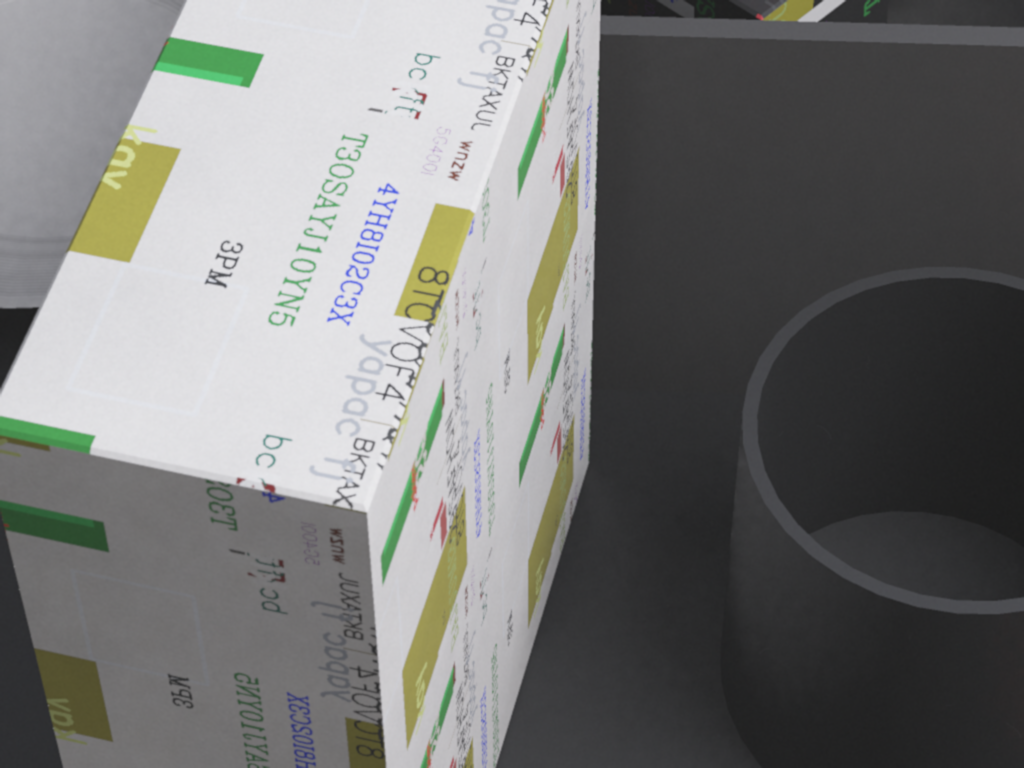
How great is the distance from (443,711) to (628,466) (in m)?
0.147

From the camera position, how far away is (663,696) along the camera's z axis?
0.647 metres

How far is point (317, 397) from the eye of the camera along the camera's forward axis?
0.459 metres

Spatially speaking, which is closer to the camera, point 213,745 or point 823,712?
point 213,745

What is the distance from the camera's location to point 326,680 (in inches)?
19.21

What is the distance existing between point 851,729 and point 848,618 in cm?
3.8

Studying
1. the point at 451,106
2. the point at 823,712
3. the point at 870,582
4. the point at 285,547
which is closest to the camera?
the point at 285,547

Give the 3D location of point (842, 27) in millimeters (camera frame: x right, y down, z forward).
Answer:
(70, -75, 609)

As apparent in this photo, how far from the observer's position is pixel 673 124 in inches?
24.73

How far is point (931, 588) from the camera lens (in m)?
0.660

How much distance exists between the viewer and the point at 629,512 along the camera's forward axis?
67.9 centimetres

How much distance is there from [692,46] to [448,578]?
142 mm

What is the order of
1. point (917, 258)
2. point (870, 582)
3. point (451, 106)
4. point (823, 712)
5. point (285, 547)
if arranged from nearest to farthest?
1. point (285, 547)
2. point (451, 106)
3. point (870, 582)
4. point (823, 712)
5. point (917, 258)

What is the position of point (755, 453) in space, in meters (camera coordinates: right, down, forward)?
(0.049, 0.014, 0.579)

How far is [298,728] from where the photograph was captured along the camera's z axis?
1.650 ft

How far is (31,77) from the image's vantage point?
763mm

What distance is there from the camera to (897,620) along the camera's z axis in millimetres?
562

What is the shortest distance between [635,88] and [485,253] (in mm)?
129

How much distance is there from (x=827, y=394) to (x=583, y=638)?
0.267ft

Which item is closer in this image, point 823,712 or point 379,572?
point 379,572

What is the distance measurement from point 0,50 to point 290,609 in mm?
336

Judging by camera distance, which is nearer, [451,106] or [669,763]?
[451,106]

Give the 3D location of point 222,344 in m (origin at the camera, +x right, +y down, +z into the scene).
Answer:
(-0.047, -0.006, 0.466)
